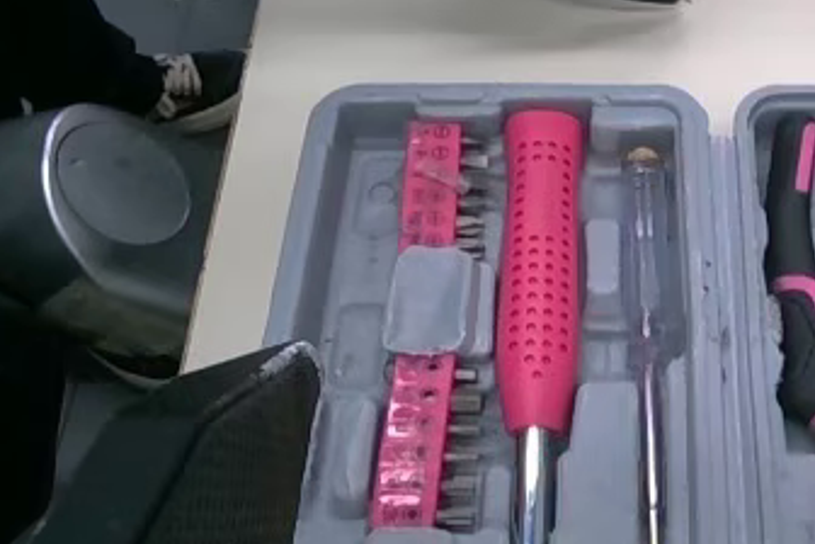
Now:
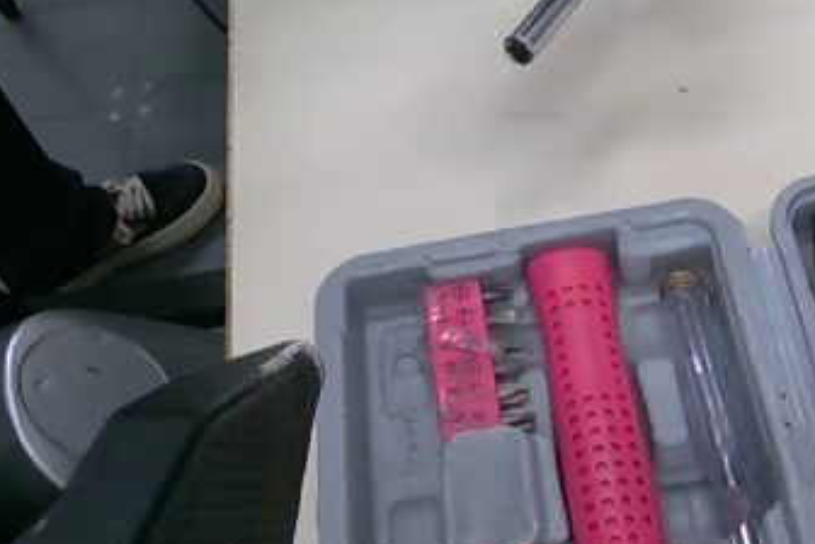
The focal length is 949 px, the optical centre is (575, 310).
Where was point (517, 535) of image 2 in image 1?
[445, 340]
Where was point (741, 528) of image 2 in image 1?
[646, 371]
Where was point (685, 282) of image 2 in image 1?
[645, 158]
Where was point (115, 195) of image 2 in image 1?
[165, 68]
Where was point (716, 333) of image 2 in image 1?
[664, 207]
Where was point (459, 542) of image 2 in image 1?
[392, 338]
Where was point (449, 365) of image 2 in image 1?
[418, 191]
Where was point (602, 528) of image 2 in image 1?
[521, 346]
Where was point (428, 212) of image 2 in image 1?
[431, 67]
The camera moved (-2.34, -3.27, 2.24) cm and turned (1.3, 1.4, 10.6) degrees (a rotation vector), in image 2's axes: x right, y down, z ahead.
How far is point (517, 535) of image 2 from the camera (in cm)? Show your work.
In image 1: (445, 340)
Lens distortion: small
Corrected for the turn = (445, 340) rotated by (-1.3, -1.4, -10.6) degrees = (431, 387)
Disparity in y = 387 − 535 = -148 px
Pixels from centre = 387 − 310 = 77 px
Depth = (focal length × move down − pixels from centre × move ahead) ÷ disparity = (949 × (-3.27) − 77 × 2.24) ÷ (-148) = (-3103.23 − 172.48) ÷ (-148) = -3275.71 ÷ (-148) = 22.1 cm
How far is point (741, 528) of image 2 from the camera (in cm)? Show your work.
In image 1: (646, 371)
Lens distortion: small
Corrected for the turn = (646, 371) rotated by (-1.3, -1.4, -10.6) degrees = (635, 380)
Disparity in y = 380 − 528 = -148 px
Pixels from centre = 380 − 310 = 70 px
Depth = (focal length × move down − pixels from centre × move ahead) ÷ disparity = (949 × (-3.27) − 70 × 2.24) ÷ (-148) = (-3103.23 − 156.8) ÷ (-148) = -3260.03 ÷ (-148) = 22.0 cm
